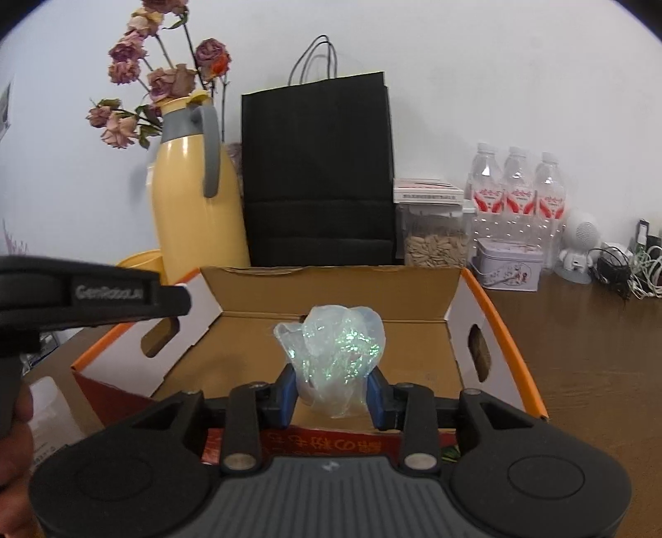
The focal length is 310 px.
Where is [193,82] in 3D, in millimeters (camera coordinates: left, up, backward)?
(225, 350, -371)

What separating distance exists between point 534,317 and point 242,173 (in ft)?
1.660

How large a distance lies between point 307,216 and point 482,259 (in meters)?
0.285

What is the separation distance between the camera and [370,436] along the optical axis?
0.437 feet

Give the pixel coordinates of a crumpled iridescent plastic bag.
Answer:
(335, 352)

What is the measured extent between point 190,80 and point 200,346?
41.4 cm

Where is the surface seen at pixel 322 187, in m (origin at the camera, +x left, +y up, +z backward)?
(0.013, 0.174, -0.461)

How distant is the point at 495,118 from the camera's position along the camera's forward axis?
1.394 ft

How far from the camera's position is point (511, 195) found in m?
0.437

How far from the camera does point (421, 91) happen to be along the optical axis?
44.2 cm

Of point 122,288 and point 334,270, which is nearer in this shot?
point 122,288

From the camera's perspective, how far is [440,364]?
28.4 cm

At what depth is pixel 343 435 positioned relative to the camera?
13.5cm

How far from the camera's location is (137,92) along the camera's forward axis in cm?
55.3

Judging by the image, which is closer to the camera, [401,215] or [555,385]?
[555,385]

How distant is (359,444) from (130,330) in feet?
0.776

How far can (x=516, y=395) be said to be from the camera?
15.4 centimetres

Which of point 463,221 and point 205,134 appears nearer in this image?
point 205,134

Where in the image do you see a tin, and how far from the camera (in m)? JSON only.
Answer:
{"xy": [507, 265], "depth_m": 0.407}
